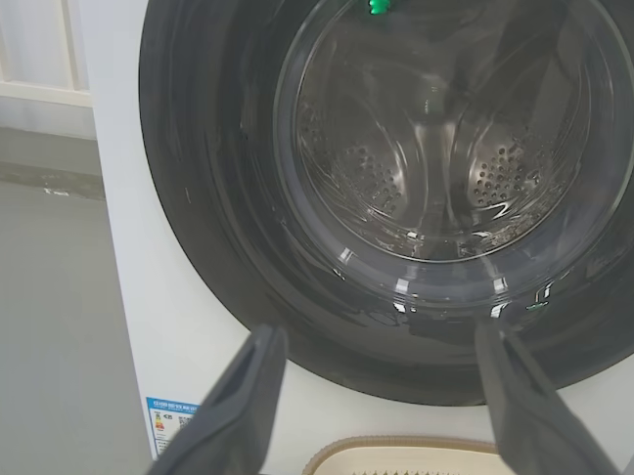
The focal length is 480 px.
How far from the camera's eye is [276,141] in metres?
0.41

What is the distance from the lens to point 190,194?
40.1cm

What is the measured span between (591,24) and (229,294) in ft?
1.18

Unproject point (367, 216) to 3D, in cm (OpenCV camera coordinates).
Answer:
(4.8, -2.0, 45.6)

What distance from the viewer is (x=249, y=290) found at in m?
0.43

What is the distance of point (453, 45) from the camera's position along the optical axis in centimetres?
37.1

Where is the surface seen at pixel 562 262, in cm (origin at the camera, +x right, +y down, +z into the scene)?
(21.8, 2.2, 40.4)

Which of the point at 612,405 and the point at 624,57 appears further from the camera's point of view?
the point at 612,405

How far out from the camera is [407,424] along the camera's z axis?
0.52 m

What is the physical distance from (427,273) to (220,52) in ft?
0.87

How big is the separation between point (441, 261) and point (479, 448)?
0.22 m

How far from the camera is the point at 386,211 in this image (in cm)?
45.4

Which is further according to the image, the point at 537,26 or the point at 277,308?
the point at 277,308

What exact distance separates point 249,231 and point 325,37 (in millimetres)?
167

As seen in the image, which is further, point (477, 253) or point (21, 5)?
point (21, 5)

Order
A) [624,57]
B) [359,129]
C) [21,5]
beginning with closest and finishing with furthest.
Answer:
[624,57] < [359,129] < [21,5]

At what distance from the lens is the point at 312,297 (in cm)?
44.0

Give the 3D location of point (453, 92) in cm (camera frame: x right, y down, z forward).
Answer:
(11.3, -12.2, 39.3)

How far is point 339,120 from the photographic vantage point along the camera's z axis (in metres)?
0.41

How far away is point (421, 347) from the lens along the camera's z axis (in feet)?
1.43

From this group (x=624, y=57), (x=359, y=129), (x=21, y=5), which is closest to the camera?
(x=624, y=57)

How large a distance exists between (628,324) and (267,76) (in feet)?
1.18

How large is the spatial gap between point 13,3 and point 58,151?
340 mm
